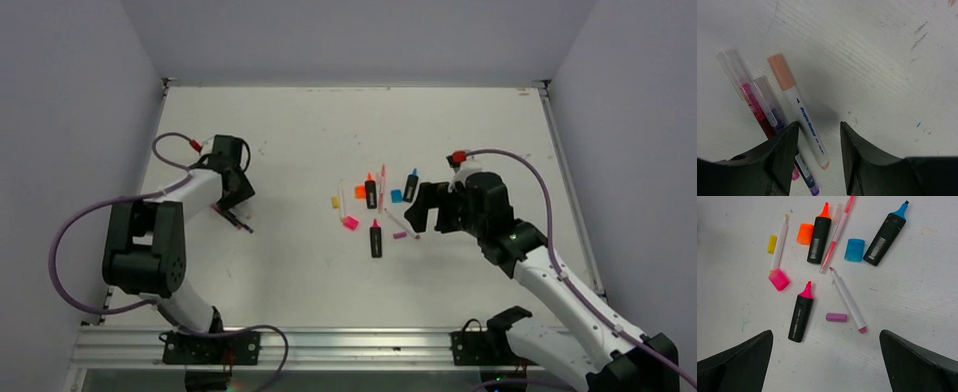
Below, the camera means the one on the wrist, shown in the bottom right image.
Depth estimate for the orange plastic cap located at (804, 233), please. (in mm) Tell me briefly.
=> I'd say 314 mm.
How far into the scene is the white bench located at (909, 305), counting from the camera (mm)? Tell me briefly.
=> Looks like 254 mm.
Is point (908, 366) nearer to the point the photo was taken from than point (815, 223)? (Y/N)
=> Y
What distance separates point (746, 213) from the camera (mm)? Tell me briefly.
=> 381 mm or so.
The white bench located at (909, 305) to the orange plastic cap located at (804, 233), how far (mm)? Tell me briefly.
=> Estimated: 199 mm.
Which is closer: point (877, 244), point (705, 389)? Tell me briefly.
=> Point (705, 389) is nearer the lens.
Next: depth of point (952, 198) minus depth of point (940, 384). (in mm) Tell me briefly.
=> Depth difference is 187 mm.
